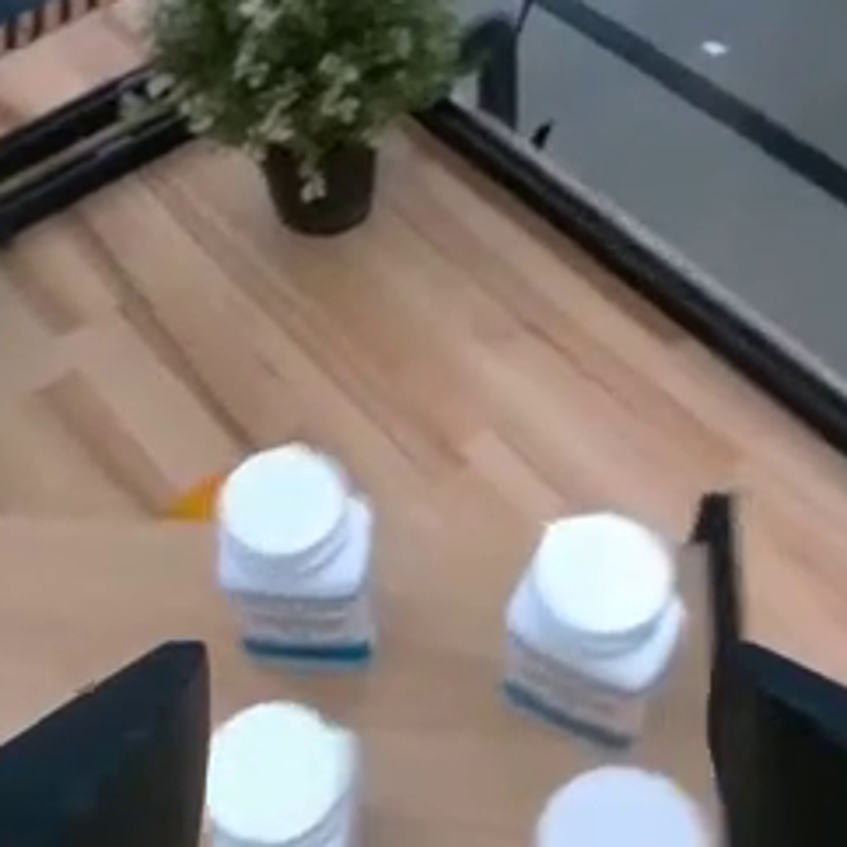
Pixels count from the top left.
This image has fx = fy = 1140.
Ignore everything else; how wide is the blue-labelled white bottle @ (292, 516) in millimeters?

47

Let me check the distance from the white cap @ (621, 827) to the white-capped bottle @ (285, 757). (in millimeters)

91

